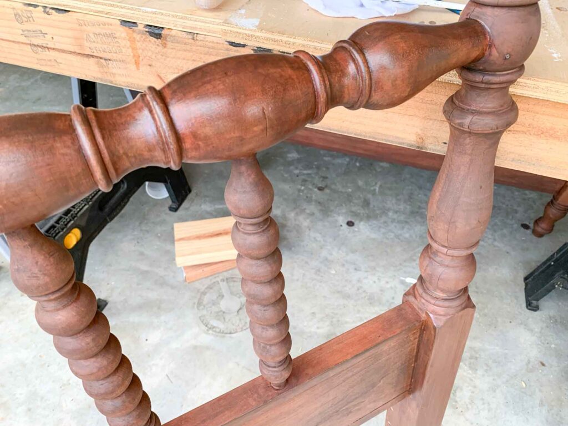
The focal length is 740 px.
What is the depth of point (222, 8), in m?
1.150
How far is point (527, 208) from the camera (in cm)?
178.0
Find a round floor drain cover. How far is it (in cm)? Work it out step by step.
Position in the image: (222, 307)
Opposite edges: (221, 278), (225, 334)
Size in pixels = √((225 − 221)² + (334 − 278)²) = 56 px
Physical size ≈ 11.9 cm
Distance from the camera = focal length × physical size ÷ size in pixels = 740 × 11.9 ÷ 56 = 157.2 cm
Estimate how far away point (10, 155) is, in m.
0.764
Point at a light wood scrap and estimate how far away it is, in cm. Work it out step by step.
Position in the image: (204, 241)
Opposite edges: (175, 247), (230, 236)
Size in pixels = √((230 − 175)² + (247 − 236)²) = 56 px
Physical size ≈ 12.3 cm
Distance from the camera = focal length × physical size ÷ size in pixels = 740 × 12.3 ÷ 56 = 162.5 cm
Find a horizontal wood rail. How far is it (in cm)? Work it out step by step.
Position in the image: (413, 157)
Opposite edges: (293, 135), (561, 187)
Size in pixels = √((561 − 293)² + (187 − 135)²) = 273 px
Physical size ≈ 68.5 cm
Distance from the camera = focal length × physical size ÷ size in pixels = 740 × 68.5 ÷ 273 = 185.7 cm
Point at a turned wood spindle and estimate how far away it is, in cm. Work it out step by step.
Position in the image: (260, 267)
Opposite edges: (243, 158), (279, 388)
Size in pixels = √((279 − 243)² + (388 − 158)²) = 233 px
Physical size ≈ 27.9 cm
Distance from the camera = focal length × physical size ÷ size in pixels = 740 × 27.9 ÷ 233 = 88.6 cm
